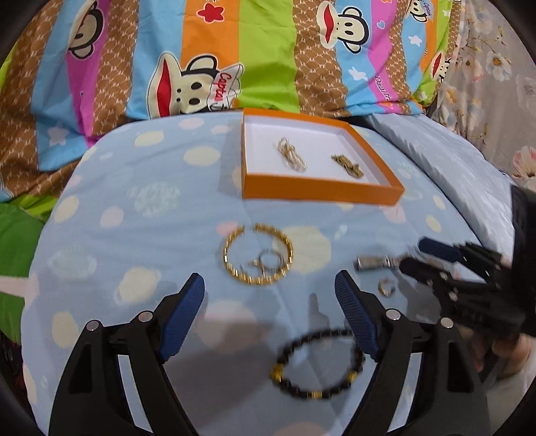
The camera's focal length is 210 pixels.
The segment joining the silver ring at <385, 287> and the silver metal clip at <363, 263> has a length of 0.034 metres.
